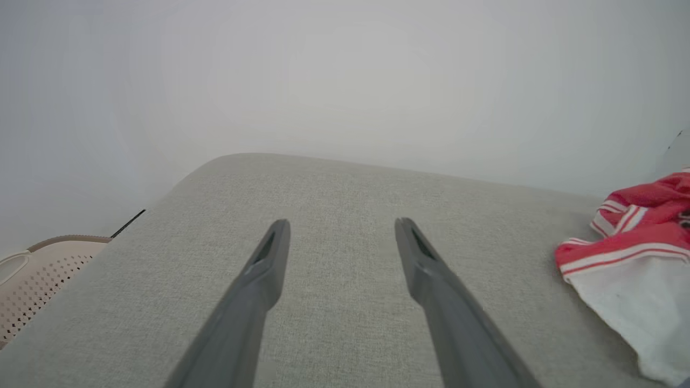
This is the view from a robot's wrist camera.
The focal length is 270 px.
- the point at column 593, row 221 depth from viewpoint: 34.2cm
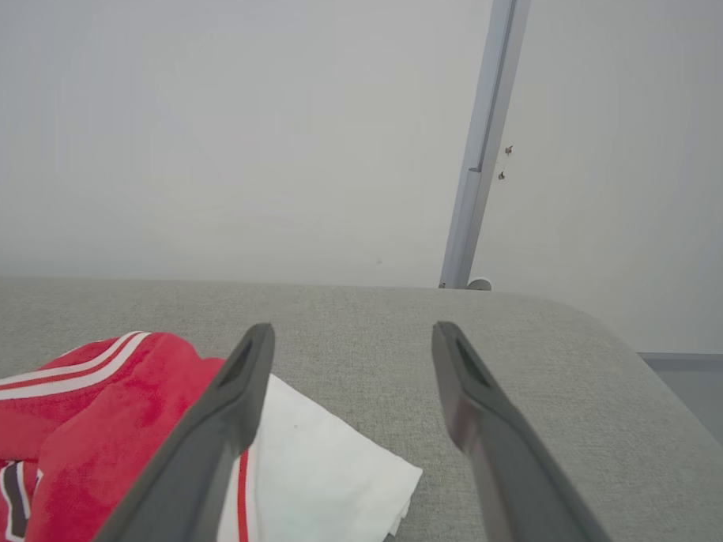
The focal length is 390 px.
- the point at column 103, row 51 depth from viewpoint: 43.8cm
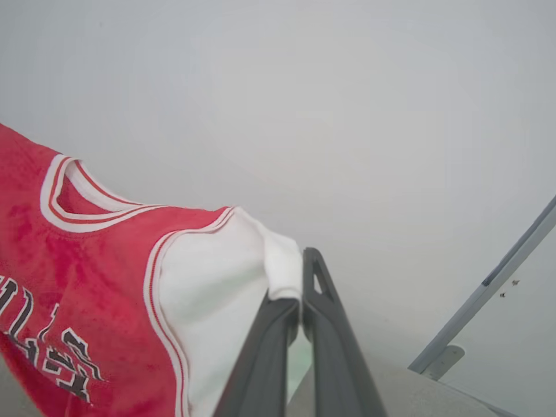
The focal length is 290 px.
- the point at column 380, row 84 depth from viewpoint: 38.9cm
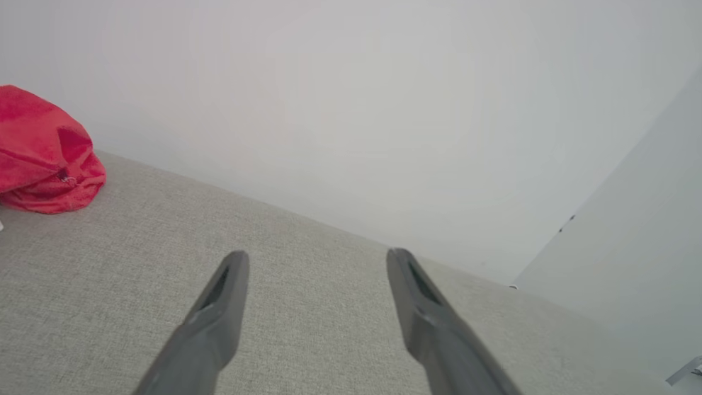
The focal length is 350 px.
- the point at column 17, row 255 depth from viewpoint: 21.7cm
